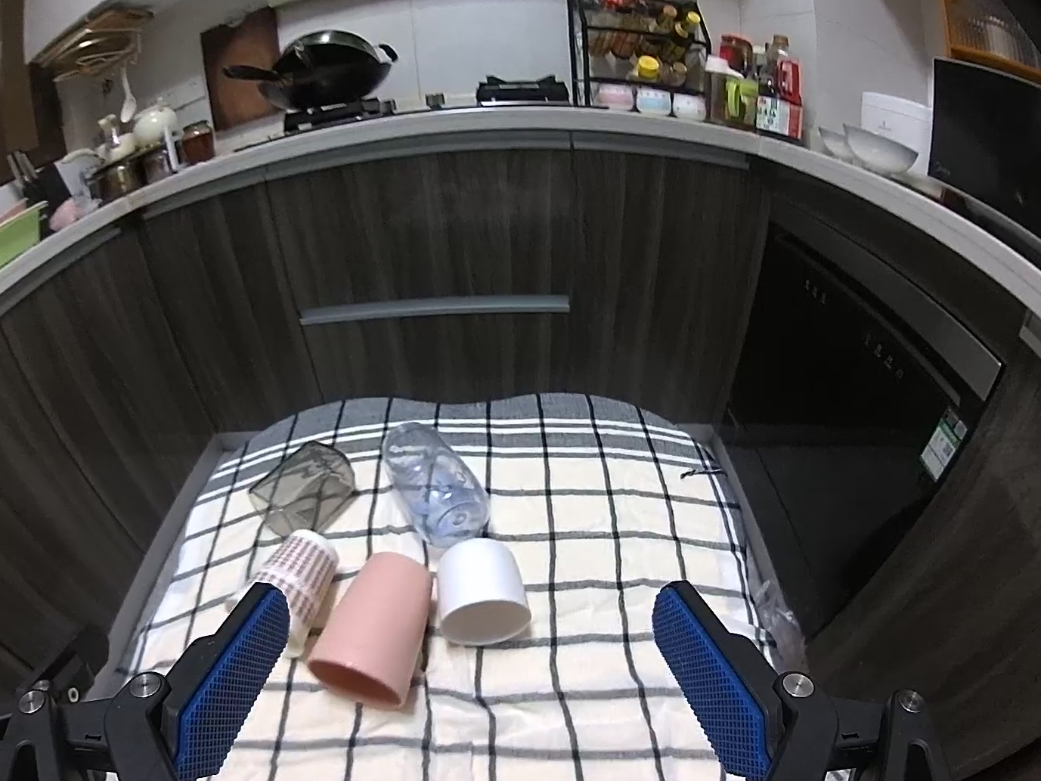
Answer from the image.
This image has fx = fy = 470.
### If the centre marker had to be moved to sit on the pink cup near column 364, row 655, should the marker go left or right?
left

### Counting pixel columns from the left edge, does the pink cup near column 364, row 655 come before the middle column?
yes

